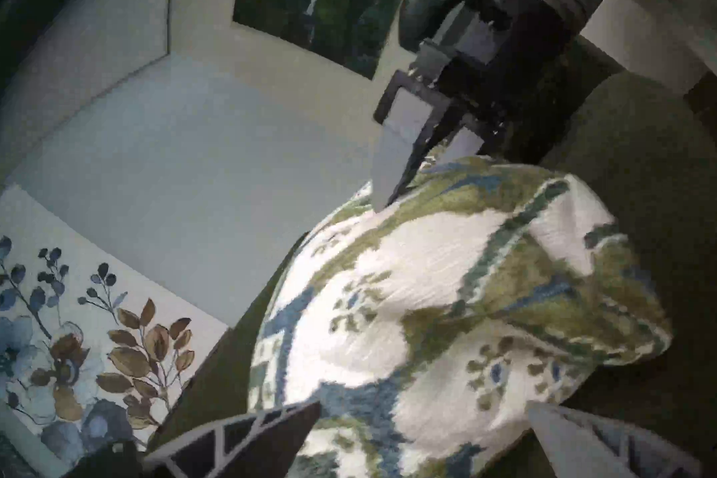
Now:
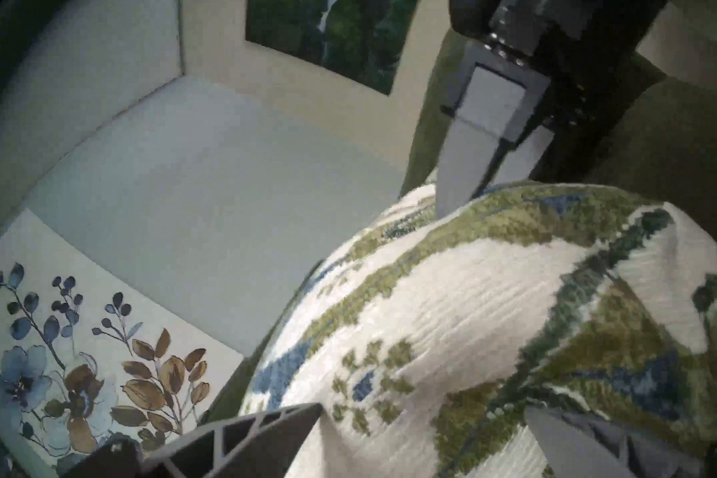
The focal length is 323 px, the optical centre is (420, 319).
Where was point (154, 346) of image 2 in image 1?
[139, 315]
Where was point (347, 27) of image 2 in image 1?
[333, 14]
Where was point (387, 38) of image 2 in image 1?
[373, 26]
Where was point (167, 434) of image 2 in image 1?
[152, 400]
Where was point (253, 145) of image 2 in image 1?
[236, 123]
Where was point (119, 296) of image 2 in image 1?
[104, 266]
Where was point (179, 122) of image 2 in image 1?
[164, 99]
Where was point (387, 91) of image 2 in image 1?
[370, 76]
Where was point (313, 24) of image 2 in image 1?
[300, 9]
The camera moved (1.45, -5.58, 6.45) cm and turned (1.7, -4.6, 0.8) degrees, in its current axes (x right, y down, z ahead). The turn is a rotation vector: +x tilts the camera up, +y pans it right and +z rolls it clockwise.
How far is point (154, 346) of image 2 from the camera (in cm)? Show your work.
Match in image 1: (139, 315)
Lens distortion: too large to triangulate
Depth by eye ≈ 88.9 cm
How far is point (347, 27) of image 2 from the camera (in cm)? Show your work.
Match in image 1: (333, 14)
Lens distortion: too large to triangulate
Depth by eye ≈ 115.8 cm
